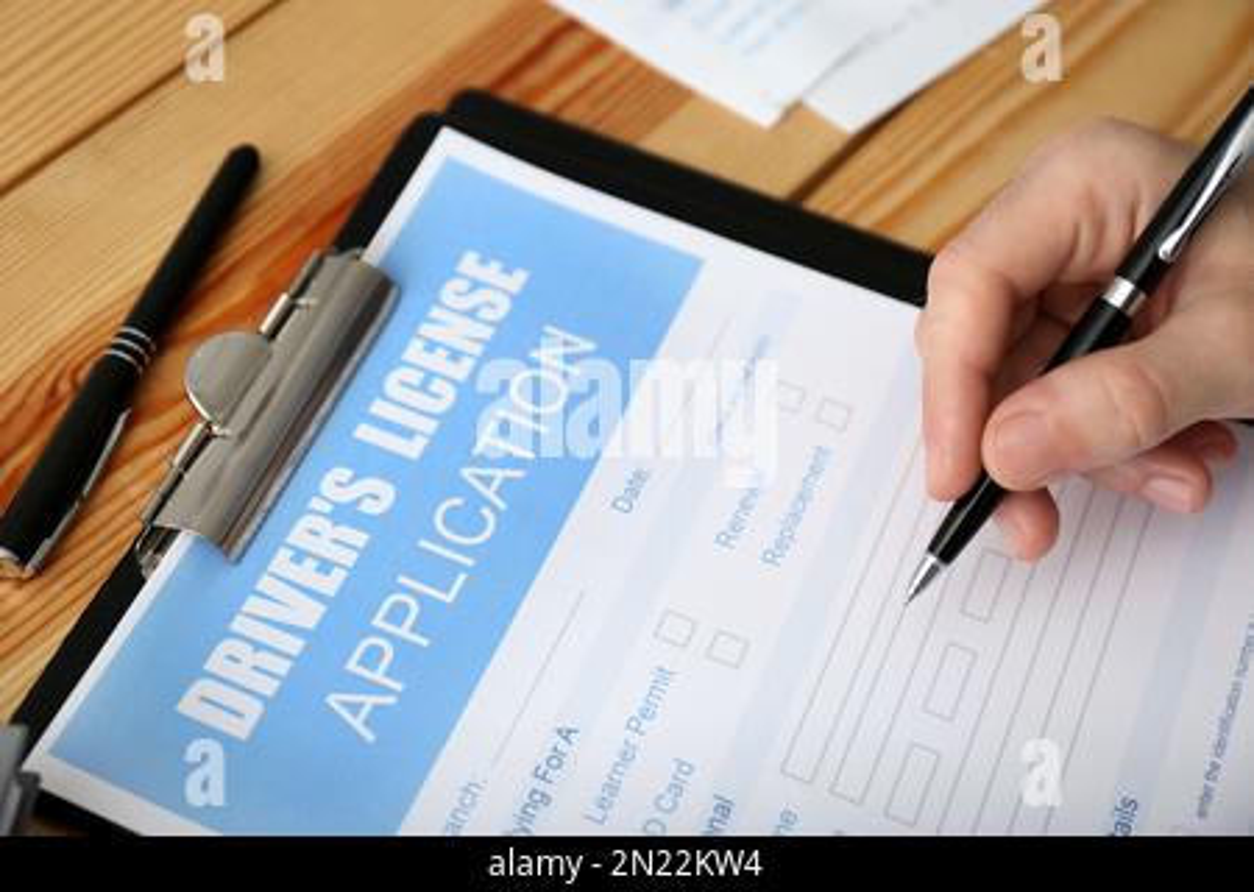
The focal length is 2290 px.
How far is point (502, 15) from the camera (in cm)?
59.3
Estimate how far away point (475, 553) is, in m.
0.499
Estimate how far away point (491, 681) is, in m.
0.483
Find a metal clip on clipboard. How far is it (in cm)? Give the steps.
Position in the image: (263, 405)
Endpoints: (149, 572), (360, 260)
Size in the image = sqrt((360 - 149)**2 + (572 - 260)**2) = 377 px
True size ~ 8.5 cm
Depth = focal length * true size / size in the image = 2290 * 8.5 / 377 = 51.6 cm
